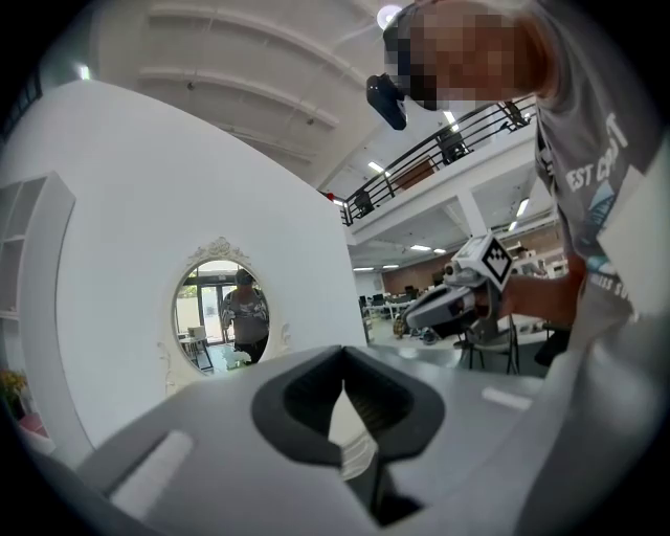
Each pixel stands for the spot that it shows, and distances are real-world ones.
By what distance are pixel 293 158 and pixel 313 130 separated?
114.0cm

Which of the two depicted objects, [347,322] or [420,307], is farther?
[347,322]

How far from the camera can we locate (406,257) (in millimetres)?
5519

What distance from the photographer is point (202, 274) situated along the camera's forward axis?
62.8cm

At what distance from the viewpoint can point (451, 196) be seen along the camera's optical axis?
2.037m

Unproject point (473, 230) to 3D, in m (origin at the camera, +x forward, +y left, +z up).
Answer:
(1.805, -1.942, 0.551)

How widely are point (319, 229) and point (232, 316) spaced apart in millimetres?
813

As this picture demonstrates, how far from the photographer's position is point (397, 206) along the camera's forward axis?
9.401ft

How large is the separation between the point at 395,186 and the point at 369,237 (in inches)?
49.49

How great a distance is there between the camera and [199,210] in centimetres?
62.2

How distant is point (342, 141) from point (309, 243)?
14.280 feet

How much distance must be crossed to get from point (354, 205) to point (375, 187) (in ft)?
2.513

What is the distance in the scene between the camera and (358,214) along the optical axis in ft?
12.695

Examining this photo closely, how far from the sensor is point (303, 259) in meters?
0.998

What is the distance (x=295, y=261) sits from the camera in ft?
3.139

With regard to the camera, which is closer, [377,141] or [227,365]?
[227,365]

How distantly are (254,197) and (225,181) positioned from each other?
20.0cm

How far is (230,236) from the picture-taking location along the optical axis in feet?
2.333

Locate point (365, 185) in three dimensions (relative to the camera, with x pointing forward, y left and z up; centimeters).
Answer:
(358.3, -70.7, 205.9)

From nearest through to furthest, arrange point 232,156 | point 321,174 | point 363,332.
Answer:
point 232,156, point 363,332, point 321,174

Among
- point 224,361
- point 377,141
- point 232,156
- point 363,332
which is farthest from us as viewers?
point 377,141

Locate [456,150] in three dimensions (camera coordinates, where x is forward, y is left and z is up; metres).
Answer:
(1.911, -2.031, 2.028)

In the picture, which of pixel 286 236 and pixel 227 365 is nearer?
pixel 227 365
